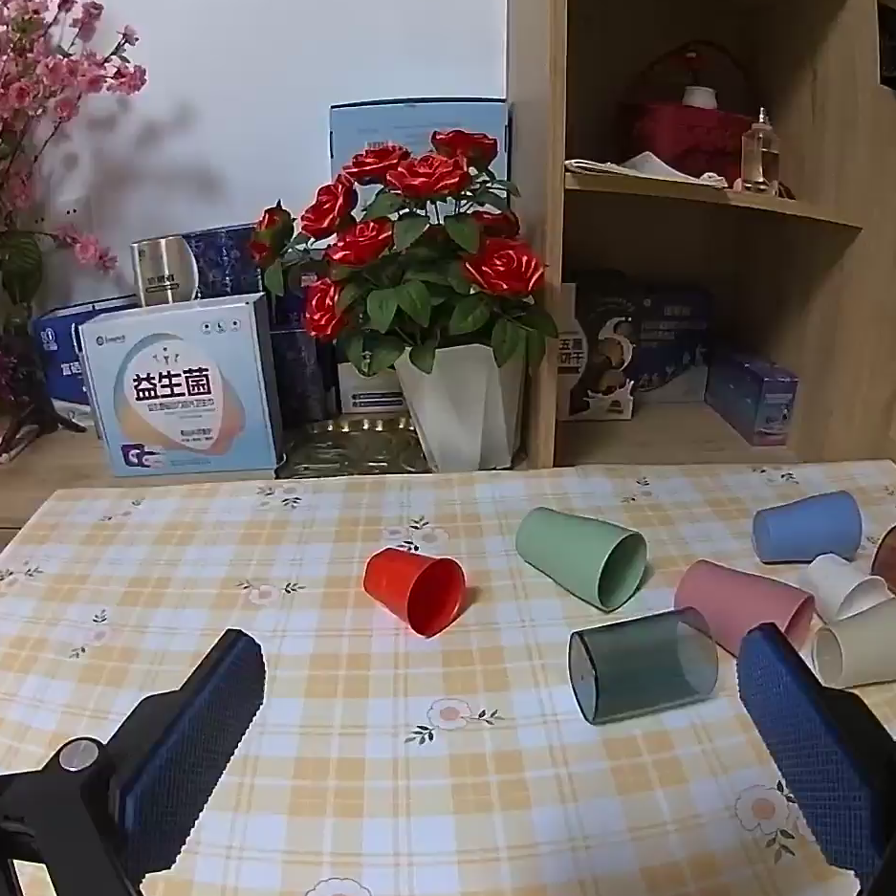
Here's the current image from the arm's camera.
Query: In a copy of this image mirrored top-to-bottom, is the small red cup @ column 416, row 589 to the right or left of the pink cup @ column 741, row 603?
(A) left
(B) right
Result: (A) left
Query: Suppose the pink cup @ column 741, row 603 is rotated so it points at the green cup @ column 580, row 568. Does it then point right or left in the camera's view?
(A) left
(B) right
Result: (A) left
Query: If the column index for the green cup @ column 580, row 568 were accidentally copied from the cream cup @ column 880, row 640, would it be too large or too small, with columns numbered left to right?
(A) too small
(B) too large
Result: (B) too large
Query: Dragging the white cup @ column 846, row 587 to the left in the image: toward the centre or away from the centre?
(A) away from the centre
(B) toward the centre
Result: (B) toward the centre
